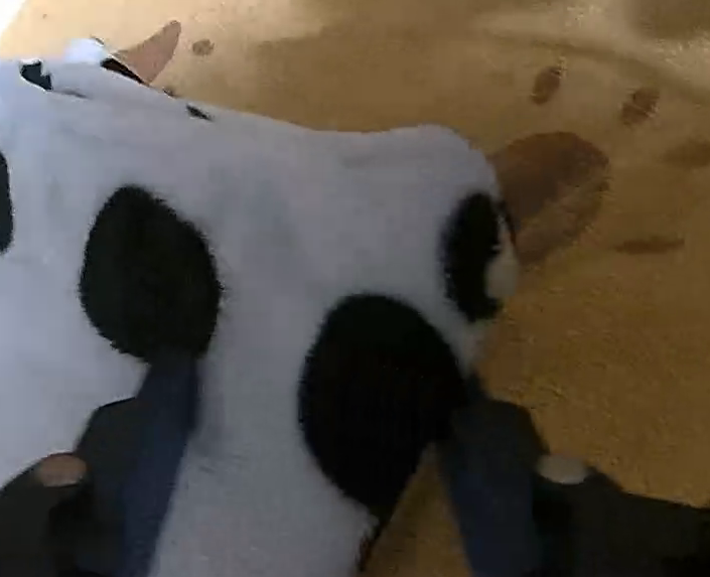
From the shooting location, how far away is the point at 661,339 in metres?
0.118

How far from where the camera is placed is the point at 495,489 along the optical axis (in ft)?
0.275

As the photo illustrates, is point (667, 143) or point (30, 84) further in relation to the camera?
point (30, 84)

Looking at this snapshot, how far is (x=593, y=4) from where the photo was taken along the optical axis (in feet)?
0.506

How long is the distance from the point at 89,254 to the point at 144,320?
0.100 ft

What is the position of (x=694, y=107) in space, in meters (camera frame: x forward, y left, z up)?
(0.131, -0.085, 0.041)

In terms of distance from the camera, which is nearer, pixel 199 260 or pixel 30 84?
pixel 199 260

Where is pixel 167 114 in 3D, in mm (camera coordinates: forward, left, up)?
(150, 48, 44)

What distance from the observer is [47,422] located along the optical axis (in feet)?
0.475

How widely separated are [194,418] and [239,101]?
0.406ft

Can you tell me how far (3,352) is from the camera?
16.3cm

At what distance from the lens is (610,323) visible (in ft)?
0.409

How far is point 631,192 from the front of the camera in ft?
0.434

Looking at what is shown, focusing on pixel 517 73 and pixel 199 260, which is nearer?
pixel 199 260

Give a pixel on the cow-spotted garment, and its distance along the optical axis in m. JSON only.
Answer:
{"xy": [140, 273], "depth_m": 0.138}

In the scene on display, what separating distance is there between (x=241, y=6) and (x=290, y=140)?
4.98 inches

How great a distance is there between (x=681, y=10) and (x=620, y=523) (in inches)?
5.39

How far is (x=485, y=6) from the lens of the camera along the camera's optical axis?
171mm
